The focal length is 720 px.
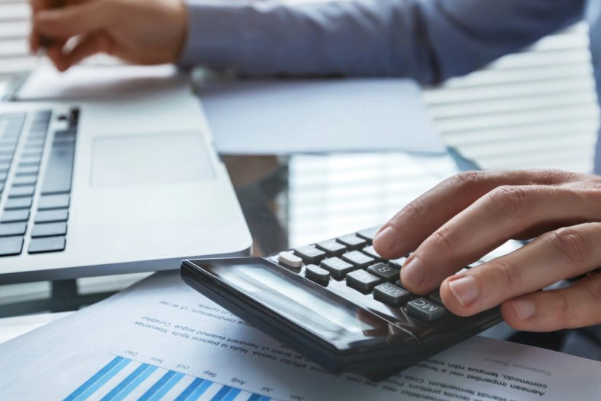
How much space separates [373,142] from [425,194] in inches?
9.3

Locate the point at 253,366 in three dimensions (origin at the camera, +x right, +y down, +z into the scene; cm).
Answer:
(-2, 8, 35)

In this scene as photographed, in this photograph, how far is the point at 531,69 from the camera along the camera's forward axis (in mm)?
1568

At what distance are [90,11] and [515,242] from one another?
0.55 m

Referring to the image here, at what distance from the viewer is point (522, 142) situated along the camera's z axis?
5.30ft

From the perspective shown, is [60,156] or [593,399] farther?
[60,156]

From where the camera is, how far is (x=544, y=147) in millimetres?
1644

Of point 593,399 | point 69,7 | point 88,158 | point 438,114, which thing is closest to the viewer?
point 593,399

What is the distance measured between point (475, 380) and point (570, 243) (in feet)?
0.32

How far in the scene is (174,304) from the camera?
0.41 m

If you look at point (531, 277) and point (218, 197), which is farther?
point (218, 197)

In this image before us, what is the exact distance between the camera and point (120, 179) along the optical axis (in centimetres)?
54

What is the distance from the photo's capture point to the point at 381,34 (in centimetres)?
90

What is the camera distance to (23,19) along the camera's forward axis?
3.80 ft

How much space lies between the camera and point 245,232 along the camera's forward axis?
46cm

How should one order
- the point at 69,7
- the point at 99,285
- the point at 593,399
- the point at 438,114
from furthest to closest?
the point at 438,114 > the point at 69,7 > the point at 99,285 > the point at 593,399

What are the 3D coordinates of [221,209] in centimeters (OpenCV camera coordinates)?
(-5, 1, 49)

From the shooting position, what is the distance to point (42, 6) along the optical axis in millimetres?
846

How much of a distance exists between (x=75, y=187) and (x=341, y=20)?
1.55 feet

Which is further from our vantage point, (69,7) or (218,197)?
(69,7)

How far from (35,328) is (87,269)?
0.04 meters

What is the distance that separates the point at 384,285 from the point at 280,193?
0.22m

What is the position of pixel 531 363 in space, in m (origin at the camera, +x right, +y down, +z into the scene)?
(0.11, 0.08, 0.36)
